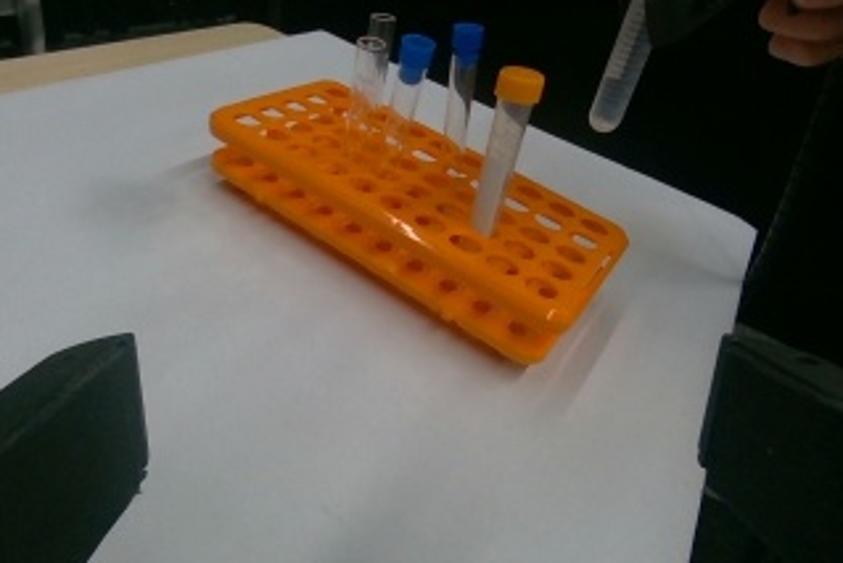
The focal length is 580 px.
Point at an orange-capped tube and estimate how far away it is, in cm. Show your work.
Position in the image: (519, 85)
Opposite edges: (473, 225), (525, 69)
Size in the image = sqrt((525 - 473)^2 + (225 - 69)^2) = 164 px
Physical size ≈ 8.0 cm
Distance = focal length * physical size / size in the image = 580 * 8.0 / 164 = 28.3 cm
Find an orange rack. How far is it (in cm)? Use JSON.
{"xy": [379, 199], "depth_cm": 31.1}
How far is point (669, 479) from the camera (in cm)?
27.5
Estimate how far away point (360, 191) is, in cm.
32.8
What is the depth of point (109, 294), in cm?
28.3
